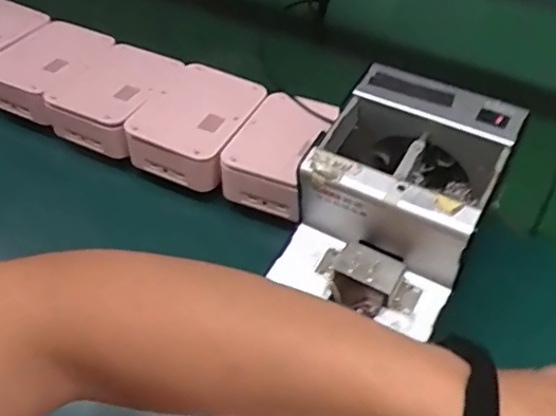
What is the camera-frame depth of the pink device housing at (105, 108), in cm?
63.5
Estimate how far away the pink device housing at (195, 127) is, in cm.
60.2
